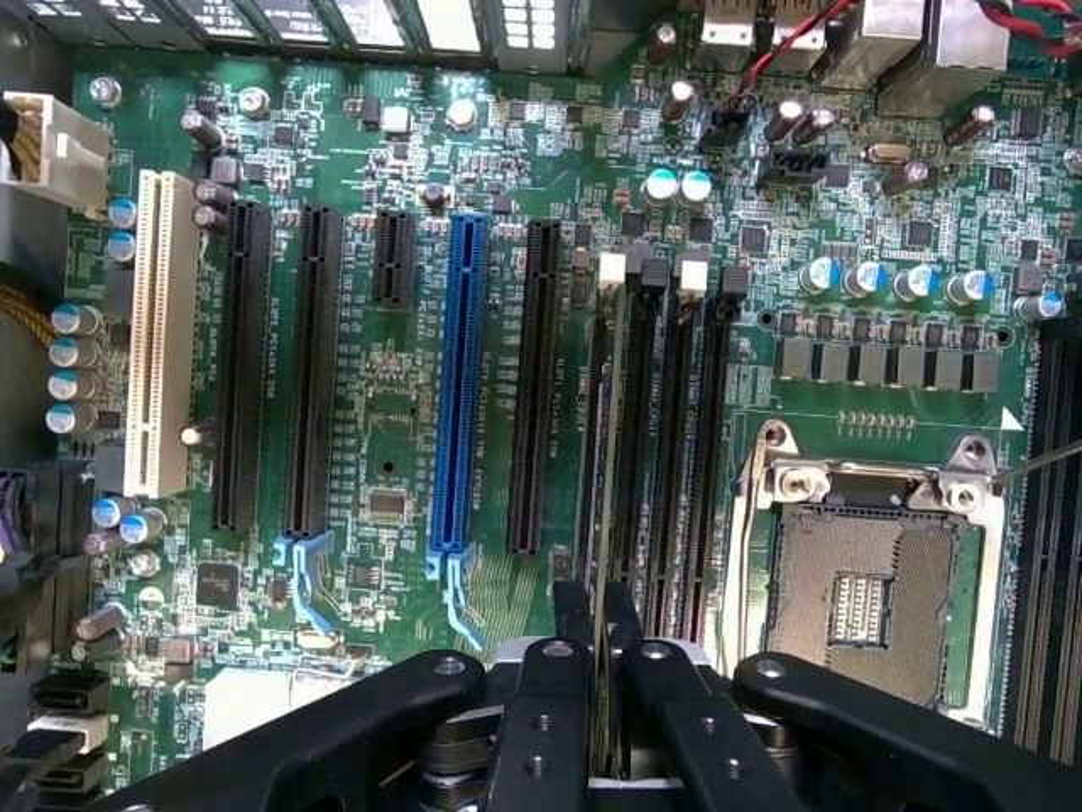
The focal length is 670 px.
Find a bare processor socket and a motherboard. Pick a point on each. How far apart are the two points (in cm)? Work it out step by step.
Bare processor socket: pixel (863, 592), depth ≈ 18.5 cm
Motherboard: pixel (381, 388), depth ≈ 18.8 cm
Offset in the image plane ≈ 14.7 cm
Depth offset = 18.8 - 18.5 = 0.3 cm
Straight-line distance = sqrt(offset in the image plane^2 + depth offset^2) = sqrt(14.7^2 + 0.3^2) = 14.7 cm
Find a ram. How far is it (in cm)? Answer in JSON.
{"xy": [599, 510], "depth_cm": 18.5}
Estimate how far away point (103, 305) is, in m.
0.182
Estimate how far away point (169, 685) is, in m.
0.191
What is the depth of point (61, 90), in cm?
18.4
